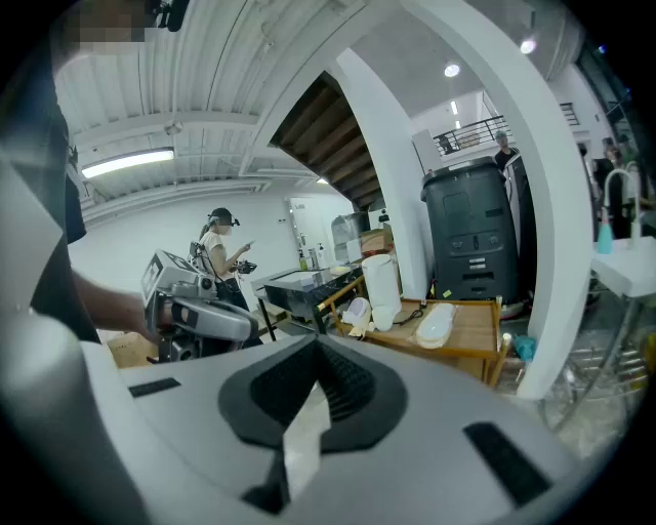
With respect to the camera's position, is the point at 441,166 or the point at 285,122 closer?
the point at 441,166

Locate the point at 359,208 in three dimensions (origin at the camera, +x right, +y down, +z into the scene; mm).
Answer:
(804, -1168, 3228)

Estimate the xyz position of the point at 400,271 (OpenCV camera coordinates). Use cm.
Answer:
(55.2, 6.3, 103.2)

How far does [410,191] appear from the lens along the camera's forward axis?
43.73 inches

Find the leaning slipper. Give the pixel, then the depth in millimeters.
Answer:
[355,312], 707 millimeters

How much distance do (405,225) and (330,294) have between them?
0.68 m

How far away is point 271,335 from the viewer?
143.3 cm

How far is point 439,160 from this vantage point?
146.7 cm

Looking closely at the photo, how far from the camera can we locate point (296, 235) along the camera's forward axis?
3.62m

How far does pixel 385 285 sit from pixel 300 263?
913 millimetres

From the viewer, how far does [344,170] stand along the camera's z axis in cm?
236.2

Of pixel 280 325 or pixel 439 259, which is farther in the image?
pixel 280 325

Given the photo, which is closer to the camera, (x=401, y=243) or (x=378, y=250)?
(x=401, y=243)

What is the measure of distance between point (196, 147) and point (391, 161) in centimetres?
250.9

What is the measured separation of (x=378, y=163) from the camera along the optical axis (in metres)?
0.92

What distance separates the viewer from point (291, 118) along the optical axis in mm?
1618

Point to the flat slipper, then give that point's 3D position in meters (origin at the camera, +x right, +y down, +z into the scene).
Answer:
[436, 324], at (0.382, 0.209, 0.434)

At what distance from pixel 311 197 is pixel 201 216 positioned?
2628 mm

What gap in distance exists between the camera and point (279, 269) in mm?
3291
